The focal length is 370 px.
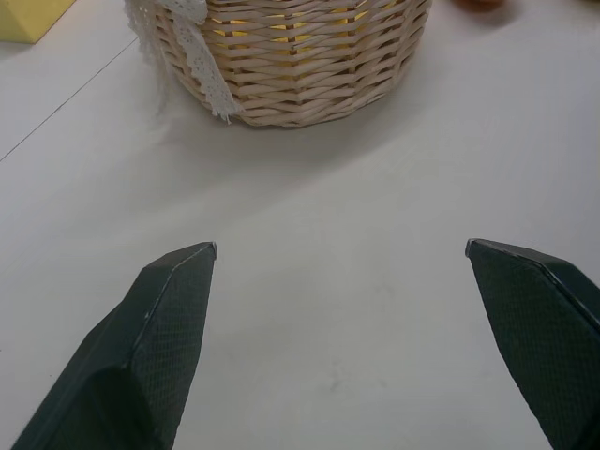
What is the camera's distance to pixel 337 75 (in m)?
0.221

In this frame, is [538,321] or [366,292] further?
[366,292]

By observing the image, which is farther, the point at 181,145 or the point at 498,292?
the point at 181,145

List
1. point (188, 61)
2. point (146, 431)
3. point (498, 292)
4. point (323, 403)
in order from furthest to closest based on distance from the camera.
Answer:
point (188, 61), point (323, 403), point (498, 292), point (146, 431)

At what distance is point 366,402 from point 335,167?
14.3cm

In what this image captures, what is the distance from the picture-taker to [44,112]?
1.038ft

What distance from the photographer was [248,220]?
229 mm

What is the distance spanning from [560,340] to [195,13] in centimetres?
20.8

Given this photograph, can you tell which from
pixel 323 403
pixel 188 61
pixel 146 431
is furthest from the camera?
pixel 188 61

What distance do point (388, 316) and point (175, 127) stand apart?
0.205 metres

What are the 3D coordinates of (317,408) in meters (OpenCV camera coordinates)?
(0.011, 0.080, 0.165)

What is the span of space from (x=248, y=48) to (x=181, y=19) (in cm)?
3.8

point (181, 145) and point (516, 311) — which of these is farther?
point (181, 145)

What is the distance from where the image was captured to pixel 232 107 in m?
0.241

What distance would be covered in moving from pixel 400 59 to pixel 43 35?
36.9 centimetres

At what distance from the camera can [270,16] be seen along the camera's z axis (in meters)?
0.190

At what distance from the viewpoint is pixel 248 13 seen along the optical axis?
19.1cm

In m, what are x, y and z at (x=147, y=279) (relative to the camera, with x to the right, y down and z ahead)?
(-0.028, 0.010, 0.073)

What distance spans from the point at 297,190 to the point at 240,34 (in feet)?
0.312

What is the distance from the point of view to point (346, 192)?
234 mm

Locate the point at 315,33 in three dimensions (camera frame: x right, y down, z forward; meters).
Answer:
(0.012, -0.104, 0.196)

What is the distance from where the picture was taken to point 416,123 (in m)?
0.258

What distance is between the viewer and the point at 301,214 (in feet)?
0.750
